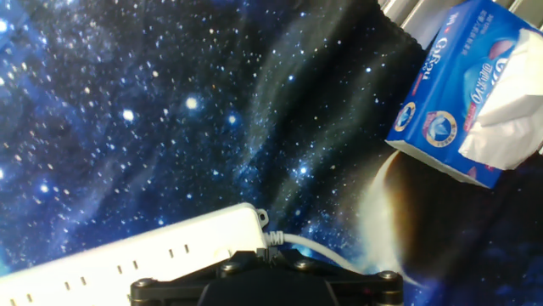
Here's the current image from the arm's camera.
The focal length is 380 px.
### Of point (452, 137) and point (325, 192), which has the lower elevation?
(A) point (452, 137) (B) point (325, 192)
(B)

